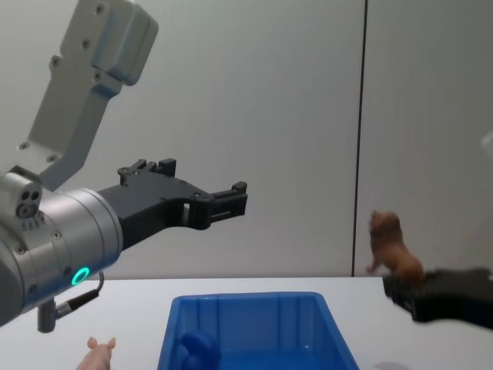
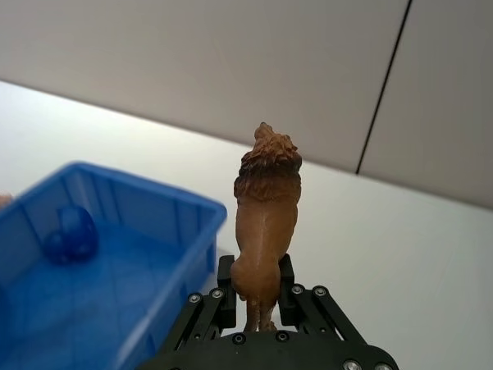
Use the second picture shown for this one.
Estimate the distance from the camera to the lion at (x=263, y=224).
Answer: 0.157 m
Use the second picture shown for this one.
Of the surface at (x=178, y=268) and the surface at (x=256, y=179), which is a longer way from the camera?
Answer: The surface at (x=178, y=268)
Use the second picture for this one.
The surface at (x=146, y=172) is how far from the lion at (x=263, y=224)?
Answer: 0.330 m
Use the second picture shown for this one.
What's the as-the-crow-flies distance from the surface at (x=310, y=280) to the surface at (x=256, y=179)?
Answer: 0.198 m
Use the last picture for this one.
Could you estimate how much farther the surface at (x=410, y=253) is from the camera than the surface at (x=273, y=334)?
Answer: 0.242 m
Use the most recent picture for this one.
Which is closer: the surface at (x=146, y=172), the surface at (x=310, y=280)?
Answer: The surface at (x=310, y=280)
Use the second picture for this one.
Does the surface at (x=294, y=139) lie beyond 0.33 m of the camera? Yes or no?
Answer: Yes
